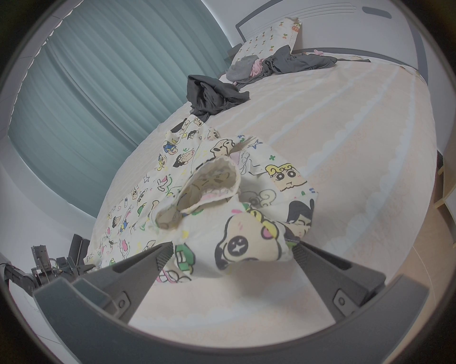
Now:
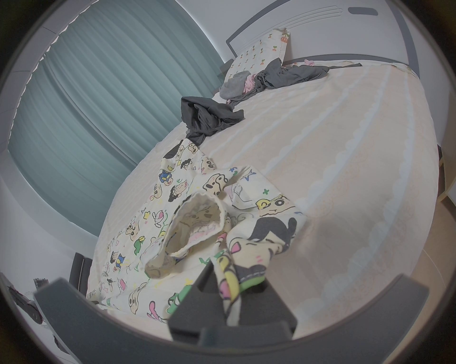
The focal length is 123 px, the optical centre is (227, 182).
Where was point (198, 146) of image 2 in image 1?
[203, 121]
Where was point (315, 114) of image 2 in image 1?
[319, 98]
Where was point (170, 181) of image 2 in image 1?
[174, 151]
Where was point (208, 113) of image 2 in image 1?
[214, 92]
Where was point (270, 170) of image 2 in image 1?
[272, 143]
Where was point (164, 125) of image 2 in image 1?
[168, 107]
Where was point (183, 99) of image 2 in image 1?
[190, 76]
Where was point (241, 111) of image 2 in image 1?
[247, 92]
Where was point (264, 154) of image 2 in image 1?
[267, 129]
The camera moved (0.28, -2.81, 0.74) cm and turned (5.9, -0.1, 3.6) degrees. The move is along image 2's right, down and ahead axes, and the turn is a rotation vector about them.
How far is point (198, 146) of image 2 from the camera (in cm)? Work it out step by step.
In image 1: (203, 121)
Lens distortion: small
Corrected for the turn = (203, 121) rotated by (-5.9, 0.1, -3.6) degrees = (201, 138)
Shift in y = 138 - 146 = -8 px, too small to triangulate
Estimated depth ≈ 37.5 cm
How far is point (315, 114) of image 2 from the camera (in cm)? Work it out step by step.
In image 1: (319, 98)
Lens distortion: too large to triangulate
Estimated depth ≈ 18.5 cm
